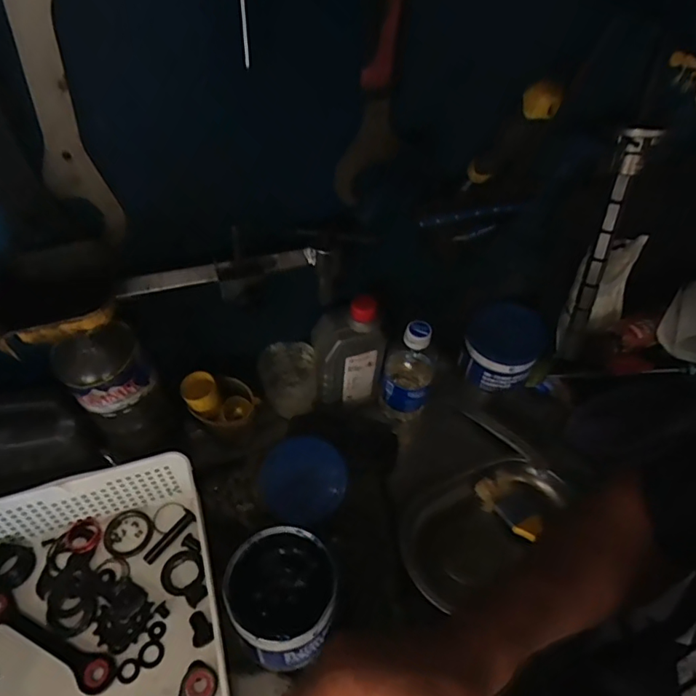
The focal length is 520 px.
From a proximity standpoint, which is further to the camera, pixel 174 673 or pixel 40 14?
pixel 174 673

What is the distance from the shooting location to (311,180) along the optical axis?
492mm

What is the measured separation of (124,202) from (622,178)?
1.575 feet

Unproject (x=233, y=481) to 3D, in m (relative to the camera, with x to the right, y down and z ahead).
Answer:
(-0.137, 0.160, 0.620)

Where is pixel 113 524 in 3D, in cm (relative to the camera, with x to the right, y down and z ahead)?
(-25.9, 19.5, 57.3)

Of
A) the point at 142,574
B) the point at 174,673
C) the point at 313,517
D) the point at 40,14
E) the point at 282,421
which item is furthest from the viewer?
the point at 282,421

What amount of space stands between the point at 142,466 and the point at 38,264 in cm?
22.9

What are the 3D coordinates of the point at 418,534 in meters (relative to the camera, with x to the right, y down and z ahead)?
(0.082, 0.215, 0.597)

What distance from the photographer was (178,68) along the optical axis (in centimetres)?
38.9

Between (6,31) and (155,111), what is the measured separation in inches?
4.09

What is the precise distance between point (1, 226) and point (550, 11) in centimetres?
43.6

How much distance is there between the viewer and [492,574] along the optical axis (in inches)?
22.57

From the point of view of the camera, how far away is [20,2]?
0.33 meters

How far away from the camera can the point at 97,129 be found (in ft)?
1.32

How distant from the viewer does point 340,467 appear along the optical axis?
62.7 centimetres

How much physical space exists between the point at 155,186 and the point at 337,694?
405mm

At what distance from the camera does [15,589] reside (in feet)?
1.76

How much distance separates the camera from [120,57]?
1.222 ft

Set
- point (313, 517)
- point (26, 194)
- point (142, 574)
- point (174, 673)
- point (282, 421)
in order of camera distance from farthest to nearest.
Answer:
1. point (282, 421)
2. point (313, 517)
3. point (142, 574)
4. point (174, 673)
5. point (26, 194)

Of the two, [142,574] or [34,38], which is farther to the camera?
[142,574]

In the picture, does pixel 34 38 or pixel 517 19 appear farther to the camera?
pixel 517 19

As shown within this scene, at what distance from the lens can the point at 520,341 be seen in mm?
704

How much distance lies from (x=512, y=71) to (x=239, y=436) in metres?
0.53
